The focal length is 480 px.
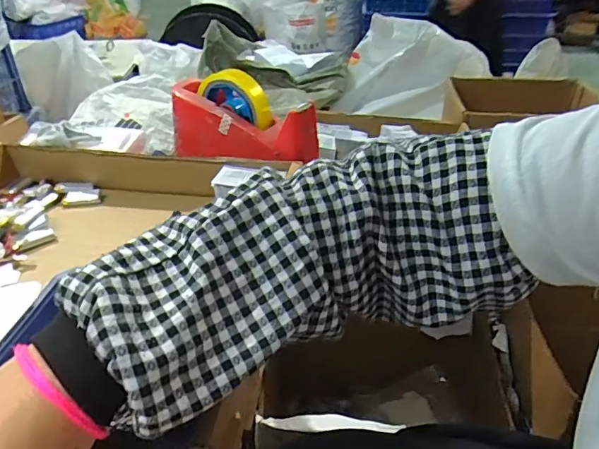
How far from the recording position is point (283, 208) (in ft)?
0.810

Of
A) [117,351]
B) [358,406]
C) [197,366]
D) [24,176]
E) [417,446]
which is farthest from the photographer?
[358,406]

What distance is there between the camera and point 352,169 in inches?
10.88

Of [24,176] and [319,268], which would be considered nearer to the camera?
[319,268]

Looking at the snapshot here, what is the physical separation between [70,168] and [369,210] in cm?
45.0

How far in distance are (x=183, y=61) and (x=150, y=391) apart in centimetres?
162.8

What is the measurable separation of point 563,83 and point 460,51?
1.050ft

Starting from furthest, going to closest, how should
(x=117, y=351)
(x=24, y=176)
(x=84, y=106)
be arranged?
(x=84, y=106), (x=24, y=176), (x=117, y=351)

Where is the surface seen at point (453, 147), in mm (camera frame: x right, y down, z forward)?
(84, -42, 260)

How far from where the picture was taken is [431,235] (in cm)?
25.4

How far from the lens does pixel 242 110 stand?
567 millimetres

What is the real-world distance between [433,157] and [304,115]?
0.891 ft

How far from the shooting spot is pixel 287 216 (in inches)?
9.65

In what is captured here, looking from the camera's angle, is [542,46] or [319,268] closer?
[319,268]

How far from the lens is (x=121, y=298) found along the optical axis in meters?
0.211

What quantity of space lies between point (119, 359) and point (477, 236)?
17.9 centimetres

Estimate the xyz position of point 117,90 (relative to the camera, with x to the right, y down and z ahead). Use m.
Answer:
(-0.513, -0.377, 1.339)

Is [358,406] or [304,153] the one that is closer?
[304,153]

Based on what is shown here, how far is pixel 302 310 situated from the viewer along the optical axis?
9.24 inches

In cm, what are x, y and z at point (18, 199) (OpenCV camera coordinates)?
(-31.8, -2.8, 53.8)

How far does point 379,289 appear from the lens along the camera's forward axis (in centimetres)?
29.1

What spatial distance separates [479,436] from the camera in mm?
513

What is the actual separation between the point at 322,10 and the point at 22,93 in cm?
168.9
